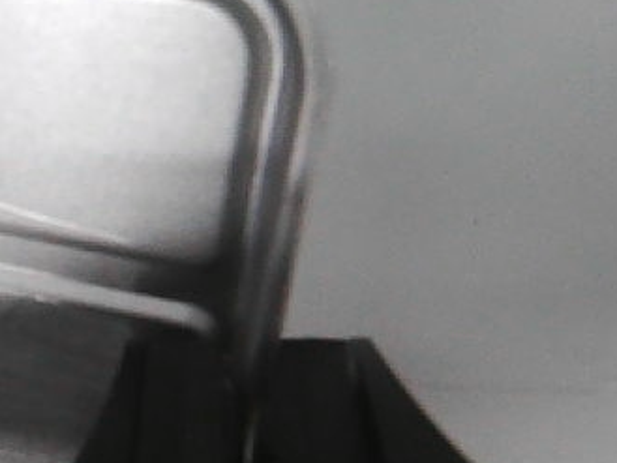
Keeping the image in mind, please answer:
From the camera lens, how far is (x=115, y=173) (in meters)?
0.132

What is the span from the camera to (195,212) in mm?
133

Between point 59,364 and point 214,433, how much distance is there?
1.71 inches

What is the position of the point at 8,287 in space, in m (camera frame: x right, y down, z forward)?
(-0.043, 0.008, 0.132)

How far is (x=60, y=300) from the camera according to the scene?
13.1 cm

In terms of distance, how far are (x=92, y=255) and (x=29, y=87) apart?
0.086 feet

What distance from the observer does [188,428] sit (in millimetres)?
99

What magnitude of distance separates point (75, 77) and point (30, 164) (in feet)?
0.048

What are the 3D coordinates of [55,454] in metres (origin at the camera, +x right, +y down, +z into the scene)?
(-0.038, 0.033, 0.140)

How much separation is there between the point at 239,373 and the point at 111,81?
45 mm

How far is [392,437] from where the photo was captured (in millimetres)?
95

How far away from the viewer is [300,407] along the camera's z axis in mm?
103

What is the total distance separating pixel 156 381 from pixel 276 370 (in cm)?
1.4

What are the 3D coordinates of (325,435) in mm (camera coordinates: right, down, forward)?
(2, 21, 98)

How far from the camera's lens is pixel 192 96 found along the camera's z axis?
0.422 feet

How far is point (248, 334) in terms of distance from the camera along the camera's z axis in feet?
0.412

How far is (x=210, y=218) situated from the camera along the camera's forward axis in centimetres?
13.3

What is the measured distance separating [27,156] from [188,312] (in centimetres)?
3.3
